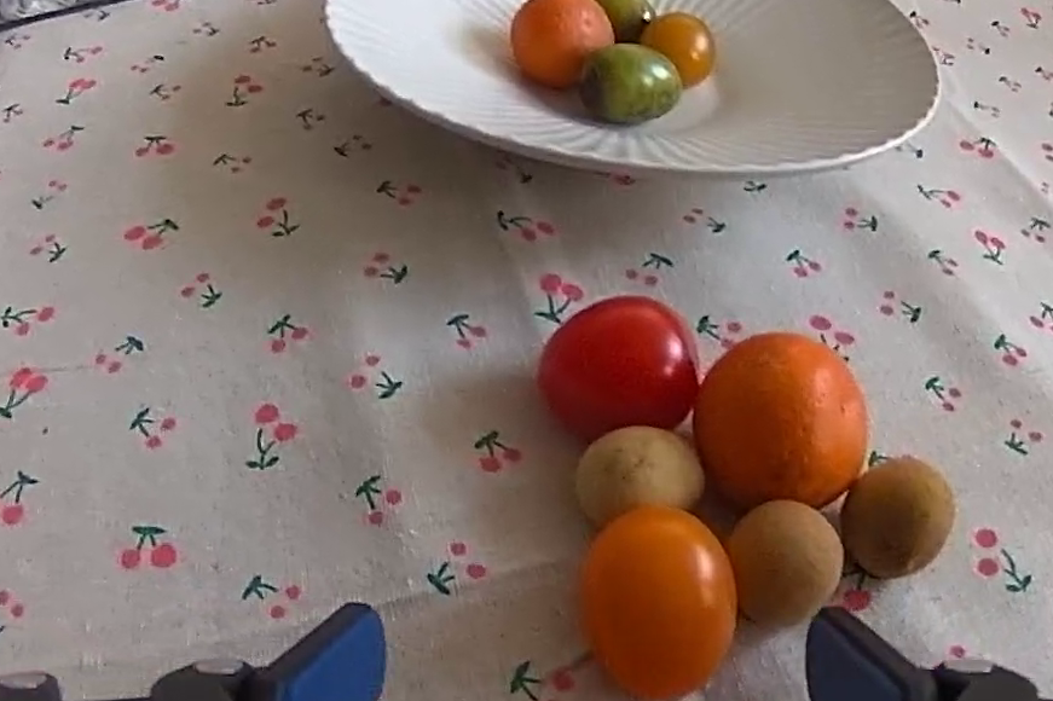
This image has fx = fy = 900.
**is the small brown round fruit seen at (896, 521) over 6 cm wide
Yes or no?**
No.

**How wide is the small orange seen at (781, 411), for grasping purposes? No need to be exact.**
4 cm

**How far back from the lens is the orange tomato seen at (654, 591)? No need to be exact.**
Around 17 cm.

